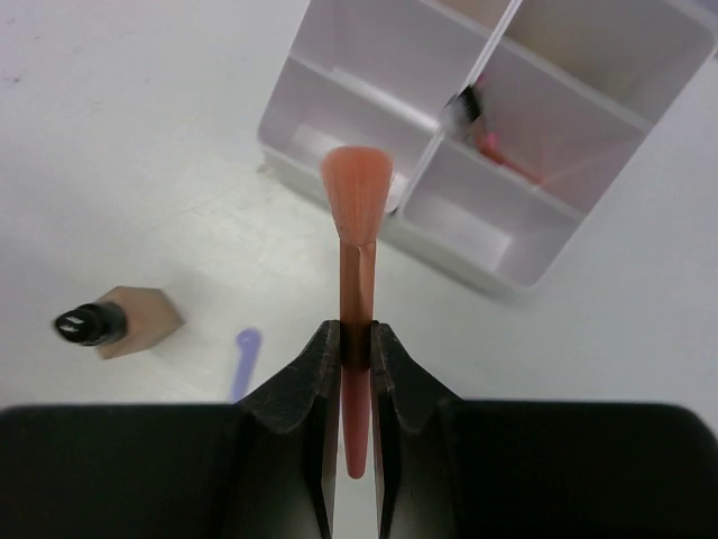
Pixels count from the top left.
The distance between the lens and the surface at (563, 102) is 24.0 centimetres.
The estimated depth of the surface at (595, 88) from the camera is 28.0 centimetres.
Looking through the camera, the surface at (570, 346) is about 33.1 centimetres away.
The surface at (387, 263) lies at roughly 32.6 centimetres from the camera.
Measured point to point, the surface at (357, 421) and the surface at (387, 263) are 19.0 centimetres apart.
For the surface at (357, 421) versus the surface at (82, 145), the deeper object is the surface at (82, 145).
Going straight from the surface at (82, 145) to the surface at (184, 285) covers 12.6 centimetres.
